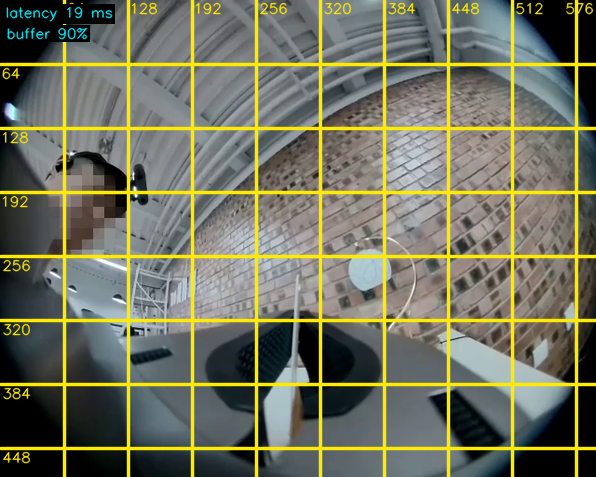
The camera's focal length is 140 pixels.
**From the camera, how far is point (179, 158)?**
1.44 metres or so.

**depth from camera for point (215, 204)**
Roughly 1.68 metres.

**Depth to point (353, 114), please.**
Its depth is about 0.89 metres.

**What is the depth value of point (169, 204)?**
1.55 metres from the camera.

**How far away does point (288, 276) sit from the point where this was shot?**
Maybe 0.71 metres.

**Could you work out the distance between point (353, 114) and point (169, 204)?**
About 2.40 metres apart.

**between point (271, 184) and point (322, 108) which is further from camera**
That would be point (322, 108).

